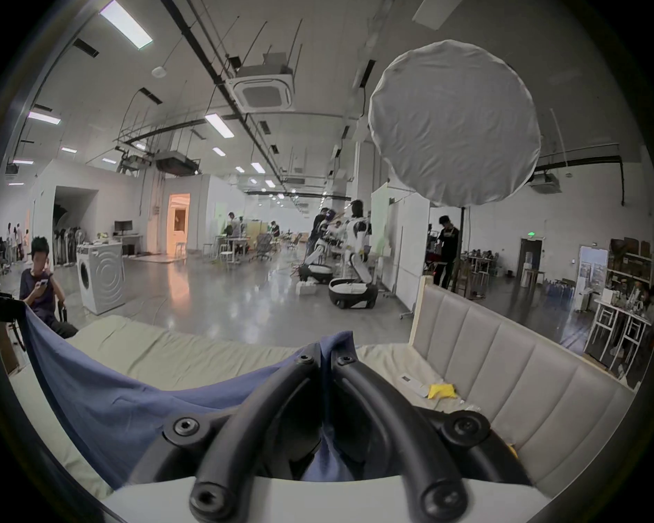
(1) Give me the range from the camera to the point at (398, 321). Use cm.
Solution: 238.5
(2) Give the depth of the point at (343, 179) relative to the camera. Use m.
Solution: 7.104
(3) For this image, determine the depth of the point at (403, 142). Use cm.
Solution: 79.4
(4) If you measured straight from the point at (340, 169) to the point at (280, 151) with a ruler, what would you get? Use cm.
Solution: 270.8
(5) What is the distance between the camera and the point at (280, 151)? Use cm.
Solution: 721.6
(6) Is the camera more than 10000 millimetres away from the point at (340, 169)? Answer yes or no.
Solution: no
